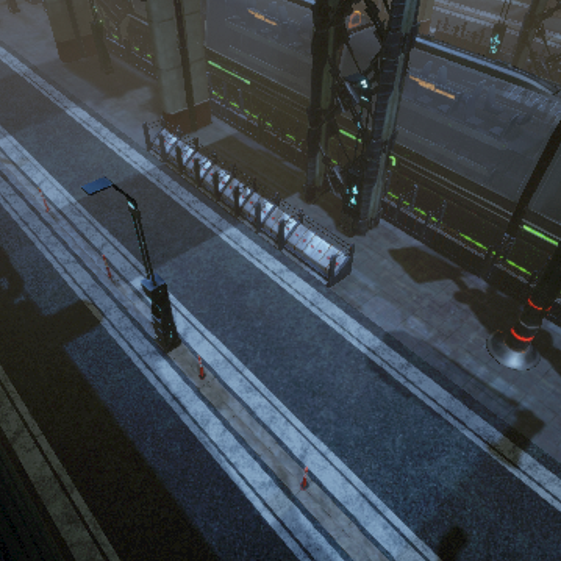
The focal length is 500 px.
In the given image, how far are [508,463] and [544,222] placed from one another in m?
7.44

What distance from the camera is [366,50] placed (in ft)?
62.6

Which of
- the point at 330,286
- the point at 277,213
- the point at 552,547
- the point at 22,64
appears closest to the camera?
the point at 552,547

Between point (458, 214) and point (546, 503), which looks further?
point (458, 214)

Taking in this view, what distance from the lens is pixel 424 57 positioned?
94.3ft

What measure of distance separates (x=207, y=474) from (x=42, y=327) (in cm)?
686

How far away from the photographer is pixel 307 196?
18.7 metres

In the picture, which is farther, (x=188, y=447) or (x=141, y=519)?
(x=188, y=447)

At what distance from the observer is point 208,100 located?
872 inches

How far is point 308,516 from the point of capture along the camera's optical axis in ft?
35.8

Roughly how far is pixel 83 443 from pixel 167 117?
47.2 feet

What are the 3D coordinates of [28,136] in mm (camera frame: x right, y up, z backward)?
(-11156, 6326, -22210)

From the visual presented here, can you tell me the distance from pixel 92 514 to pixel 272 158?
15.1m

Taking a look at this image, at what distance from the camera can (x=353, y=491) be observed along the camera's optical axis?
445 inches

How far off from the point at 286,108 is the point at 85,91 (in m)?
10.9

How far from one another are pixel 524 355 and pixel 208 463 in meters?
8.96

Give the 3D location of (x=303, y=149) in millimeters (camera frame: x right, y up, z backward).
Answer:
(910, 5147, -19955)

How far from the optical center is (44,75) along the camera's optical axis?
2660 centimetres

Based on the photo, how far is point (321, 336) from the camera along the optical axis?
14470 millimetres

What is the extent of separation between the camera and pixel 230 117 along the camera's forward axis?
2281cm

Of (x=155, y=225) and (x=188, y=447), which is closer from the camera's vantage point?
(x=188, y=447)

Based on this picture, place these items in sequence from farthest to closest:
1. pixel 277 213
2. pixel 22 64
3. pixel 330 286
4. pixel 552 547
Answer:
pixel 22 64 > pixel 277 213 > pixel 330 286 > pixel 552 547

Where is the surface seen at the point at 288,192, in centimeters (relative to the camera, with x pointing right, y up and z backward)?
(29, 334, -1945)
